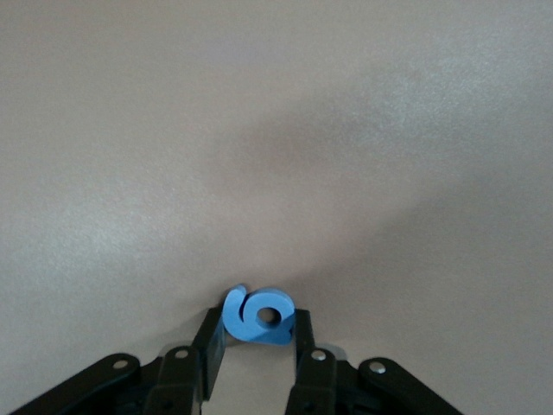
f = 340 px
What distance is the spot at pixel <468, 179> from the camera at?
Approximately 158 mm.
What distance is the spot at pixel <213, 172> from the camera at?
Approximately 155 mm.
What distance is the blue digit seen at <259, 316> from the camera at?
Approximately 159 mm.
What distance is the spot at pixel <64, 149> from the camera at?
Approximately 153 mm.
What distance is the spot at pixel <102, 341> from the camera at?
Approximately 159 mm.
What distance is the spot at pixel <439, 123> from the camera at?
Approximately 156 mm.
